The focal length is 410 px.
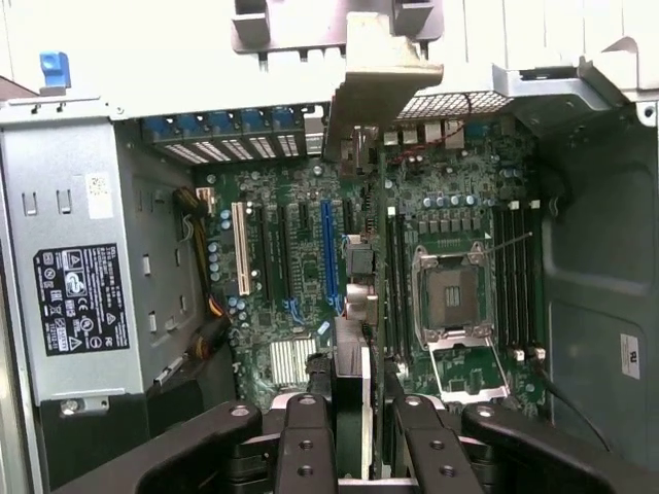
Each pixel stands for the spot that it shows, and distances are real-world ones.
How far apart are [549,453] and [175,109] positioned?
23.5 cm

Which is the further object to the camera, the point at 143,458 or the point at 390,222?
the point at 390,222

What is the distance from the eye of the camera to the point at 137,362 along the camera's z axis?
246mm

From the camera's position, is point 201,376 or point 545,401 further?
point 545,401

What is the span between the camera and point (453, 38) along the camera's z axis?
400mm

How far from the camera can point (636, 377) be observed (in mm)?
289

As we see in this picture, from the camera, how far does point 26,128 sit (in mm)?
232

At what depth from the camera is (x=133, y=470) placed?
7.7 cm

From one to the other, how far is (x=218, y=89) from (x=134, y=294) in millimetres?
133

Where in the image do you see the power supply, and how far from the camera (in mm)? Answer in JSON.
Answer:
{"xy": [72, 186], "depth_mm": 236}

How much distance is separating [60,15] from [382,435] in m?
0.475

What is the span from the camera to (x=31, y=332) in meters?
0.241

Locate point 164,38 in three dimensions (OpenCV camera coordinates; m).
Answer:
(-0.160, -0.208, 0.391)

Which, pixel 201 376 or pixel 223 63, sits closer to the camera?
pixel 201 376

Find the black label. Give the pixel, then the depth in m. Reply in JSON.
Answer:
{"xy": [81, 297], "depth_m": 0.241}

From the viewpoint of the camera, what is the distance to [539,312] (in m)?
0.398

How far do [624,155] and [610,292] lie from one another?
10.4 cm

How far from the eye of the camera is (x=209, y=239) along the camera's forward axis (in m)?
0.384

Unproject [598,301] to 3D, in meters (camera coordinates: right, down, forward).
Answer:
(0.218, 0.039, 0.323)
